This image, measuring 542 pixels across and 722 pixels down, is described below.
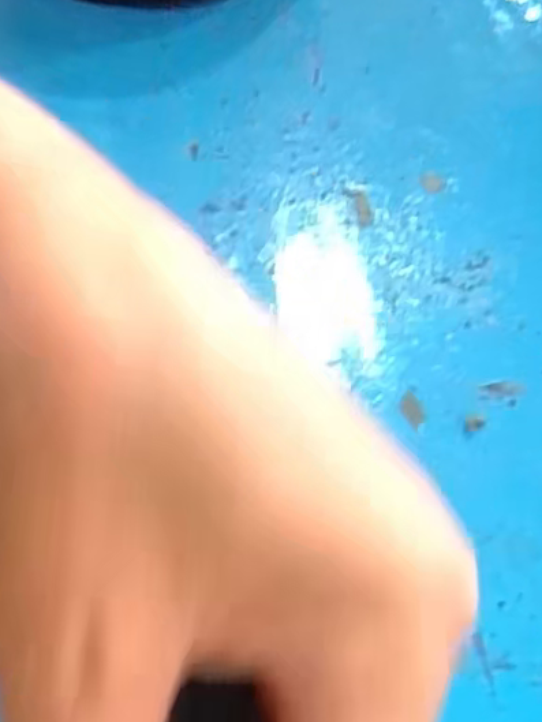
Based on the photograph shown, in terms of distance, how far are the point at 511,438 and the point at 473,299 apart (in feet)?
0.210

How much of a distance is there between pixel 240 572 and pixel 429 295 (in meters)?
0.236

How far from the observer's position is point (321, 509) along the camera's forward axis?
11.6cm

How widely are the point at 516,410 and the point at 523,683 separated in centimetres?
9.3

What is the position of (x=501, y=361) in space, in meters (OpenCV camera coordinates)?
(0.081, 0.000, 0.316)

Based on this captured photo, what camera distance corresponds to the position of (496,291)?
342 millimetres

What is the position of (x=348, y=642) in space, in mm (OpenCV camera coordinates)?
(10, 36, 112)

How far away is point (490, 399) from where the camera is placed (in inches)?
12.04

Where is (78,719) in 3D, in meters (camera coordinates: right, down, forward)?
(-0.024, 0.045, 0.107)

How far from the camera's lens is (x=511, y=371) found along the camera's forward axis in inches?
12.28

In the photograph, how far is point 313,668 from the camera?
11.3 centimetres

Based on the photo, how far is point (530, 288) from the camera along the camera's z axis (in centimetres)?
34.6

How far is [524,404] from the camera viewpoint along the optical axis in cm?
30.6

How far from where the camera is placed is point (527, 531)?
275 millimetres

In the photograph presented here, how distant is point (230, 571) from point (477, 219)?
0.275 m

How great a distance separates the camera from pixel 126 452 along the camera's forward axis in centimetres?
11.1

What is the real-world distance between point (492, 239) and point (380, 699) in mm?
269

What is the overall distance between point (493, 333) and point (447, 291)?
24mm
